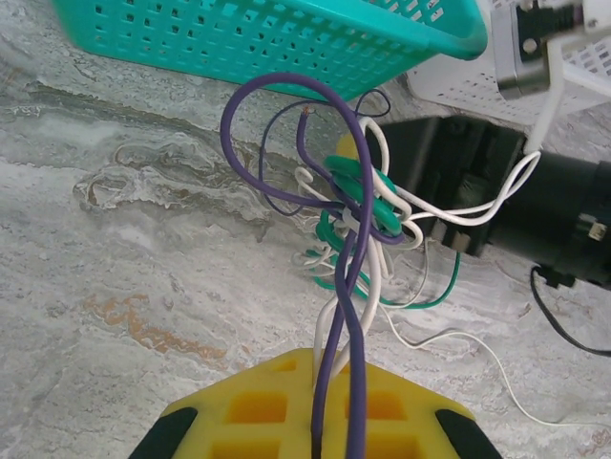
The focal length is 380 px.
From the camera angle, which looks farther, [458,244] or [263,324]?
[263,324]

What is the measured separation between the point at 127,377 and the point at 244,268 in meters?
0.08

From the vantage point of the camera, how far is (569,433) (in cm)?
29.8

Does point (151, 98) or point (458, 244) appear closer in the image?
point (458, 244)

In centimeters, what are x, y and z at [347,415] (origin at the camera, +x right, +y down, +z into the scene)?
(0.6, 3.1, 6.3)

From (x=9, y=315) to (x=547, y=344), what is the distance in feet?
1.25

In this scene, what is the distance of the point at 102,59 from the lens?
21.7 centimetres

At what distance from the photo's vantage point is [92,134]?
7.85 inches

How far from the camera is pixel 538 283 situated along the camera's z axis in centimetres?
34.9

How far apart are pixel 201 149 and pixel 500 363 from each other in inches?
10.60

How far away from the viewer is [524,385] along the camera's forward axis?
29.2cm

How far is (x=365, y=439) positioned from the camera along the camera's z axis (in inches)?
2.21

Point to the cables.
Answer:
(356, 204)

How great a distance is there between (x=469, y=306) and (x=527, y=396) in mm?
84

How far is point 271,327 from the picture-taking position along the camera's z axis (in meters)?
0.21

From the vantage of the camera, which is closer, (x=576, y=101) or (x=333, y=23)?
(x=333, y=23)

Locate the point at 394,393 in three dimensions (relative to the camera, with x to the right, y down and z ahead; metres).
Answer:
(0.016, 0.030, 0.070)

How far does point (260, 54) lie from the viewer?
21.8 centimetres
